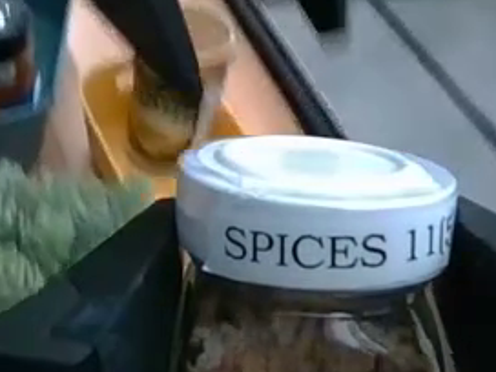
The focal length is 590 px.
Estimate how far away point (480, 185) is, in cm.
170.5
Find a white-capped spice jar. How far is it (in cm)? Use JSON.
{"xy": [310, 292], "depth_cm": 7.9}
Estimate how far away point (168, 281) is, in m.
0.089
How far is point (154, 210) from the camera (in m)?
0.099
